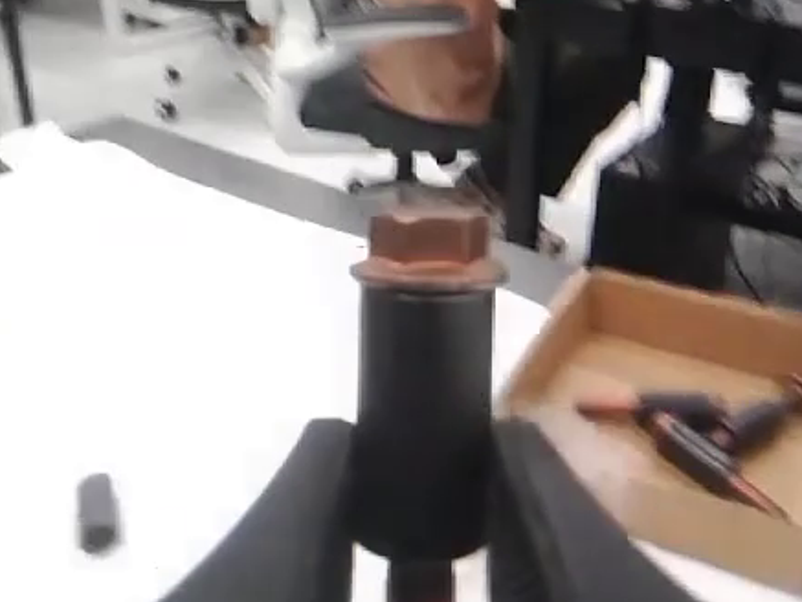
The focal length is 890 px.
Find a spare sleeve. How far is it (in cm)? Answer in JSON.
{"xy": [98, 511], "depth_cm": 38.4}
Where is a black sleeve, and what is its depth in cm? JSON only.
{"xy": [423, 384], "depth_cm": 10.9}
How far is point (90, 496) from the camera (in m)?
0.39
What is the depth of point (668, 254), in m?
1.75
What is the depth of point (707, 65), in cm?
126.8
